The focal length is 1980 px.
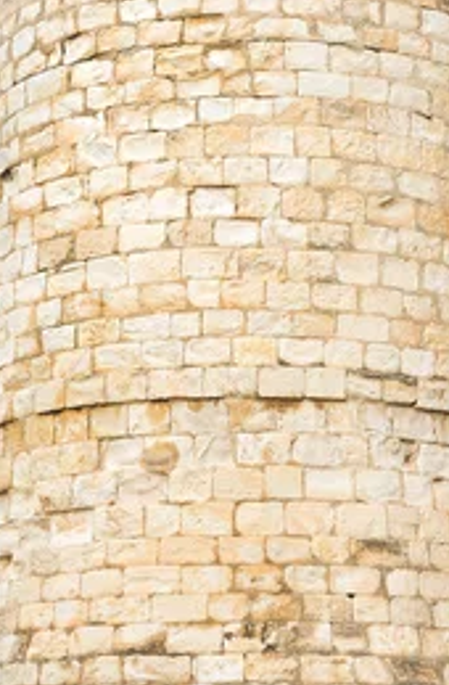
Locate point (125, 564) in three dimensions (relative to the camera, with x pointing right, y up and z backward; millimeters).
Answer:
(-583, -1311, -11769)

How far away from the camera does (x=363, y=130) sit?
12282mm

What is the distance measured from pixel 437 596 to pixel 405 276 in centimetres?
197

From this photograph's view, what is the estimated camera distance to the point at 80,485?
39.7 ft

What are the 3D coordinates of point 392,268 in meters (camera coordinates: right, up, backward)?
(1.03, 0.46, -12.17)

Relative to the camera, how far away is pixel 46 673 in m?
11.8

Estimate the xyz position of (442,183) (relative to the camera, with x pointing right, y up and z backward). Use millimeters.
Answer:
(1382, 1007, -12498)

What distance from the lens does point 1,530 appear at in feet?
41.3

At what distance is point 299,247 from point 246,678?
2.60 meters

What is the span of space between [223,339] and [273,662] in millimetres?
1941

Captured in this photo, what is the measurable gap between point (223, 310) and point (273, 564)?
1.55 meters

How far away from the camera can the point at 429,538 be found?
1194cm

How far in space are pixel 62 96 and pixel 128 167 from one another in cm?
77

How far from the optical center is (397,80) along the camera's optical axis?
40.9 feet

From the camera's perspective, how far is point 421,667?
1165 centimetres

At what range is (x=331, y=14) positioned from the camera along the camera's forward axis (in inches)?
488

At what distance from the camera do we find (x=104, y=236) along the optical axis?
40.3 feet

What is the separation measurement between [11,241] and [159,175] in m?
1.25
